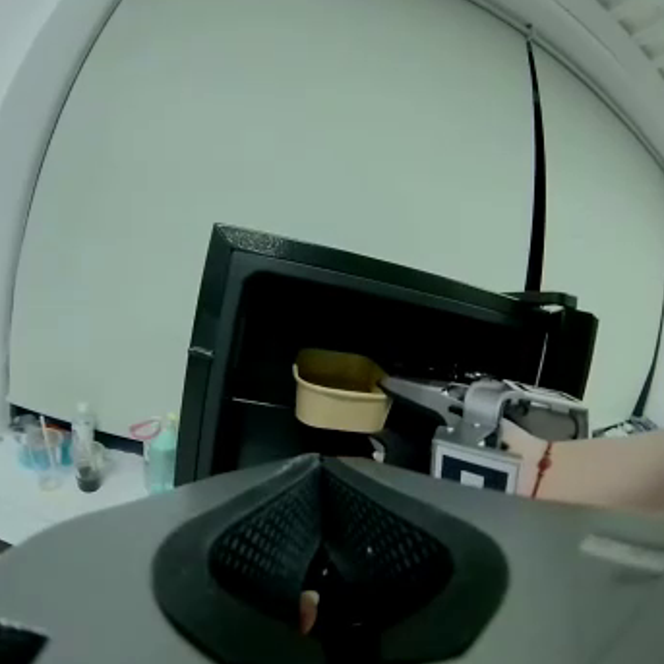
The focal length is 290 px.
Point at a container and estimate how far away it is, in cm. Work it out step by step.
Location: (341, 395)
Edge pixels: (296, 386), (389, 397)
Size in the image = √((389 - 296)² + (397 - 386)²) = 94 px
Real size ≈ 10.0 cm
Distance = focal length · real size / size in the image = 290 · 10.0 / 94 = 30.9 cm
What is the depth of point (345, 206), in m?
0.840
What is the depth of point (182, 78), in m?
0.727
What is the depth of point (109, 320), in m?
0.745
